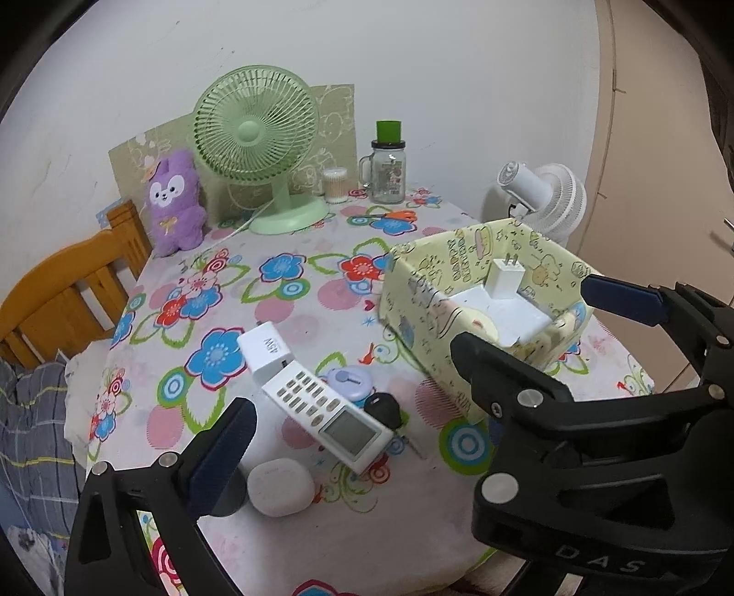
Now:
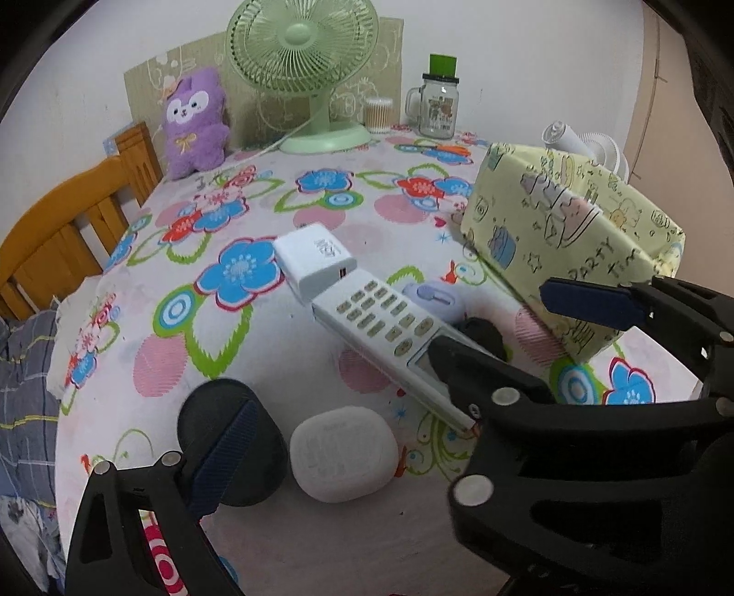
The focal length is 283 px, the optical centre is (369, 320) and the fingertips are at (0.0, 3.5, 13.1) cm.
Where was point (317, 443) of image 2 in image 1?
[260, 480]
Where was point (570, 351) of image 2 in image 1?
[463, 413]
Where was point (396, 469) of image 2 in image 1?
[313, 498]
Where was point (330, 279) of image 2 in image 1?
[275, 370]
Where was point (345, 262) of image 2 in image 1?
[284, 356]
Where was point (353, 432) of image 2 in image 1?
[282, 475]
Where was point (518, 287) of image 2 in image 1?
[423, 362]
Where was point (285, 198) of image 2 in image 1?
[250, 288]
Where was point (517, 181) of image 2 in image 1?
[406, 284]
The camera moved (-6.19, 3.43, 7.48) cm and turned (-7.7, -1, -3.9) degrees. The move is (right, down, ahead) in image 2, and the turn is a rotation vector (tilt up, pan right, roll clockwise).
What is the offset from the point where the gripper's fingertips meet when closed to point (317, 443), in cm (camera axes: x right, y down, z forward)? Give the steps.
Match in image 1: (260, 480)
Lens distortion: too large to triangulate
Depth by eye ≈ 12.1 cm
Right of the camera ≈ -2.4 cm
Down from the camera ≈ 5.7 cm
From the fingertips = (right, down, depth) − fingertips = (-2.4, 5.7, 12.1) − (0.0, 3.5, 13.1) = (-2.4, 2.2, -1.0) cm
Between the fingers? no
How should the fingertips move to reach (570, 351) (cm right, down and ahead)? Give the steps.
Match in image 1: (463, 413)
Lens distortion: too large to triangulate
Depth by eye ≈ 16.3 cm
Right of the camera ≈ 14.2 cm
Down from the camera ≈ 2.2 cm
From the fingertips = (right, down, depth) − fingertips = (14.2, 2.2, 16.3) − (0.0, 3.5, 13.1) = (14.2, -1.3, 3.2) cm
Between the fingers? no
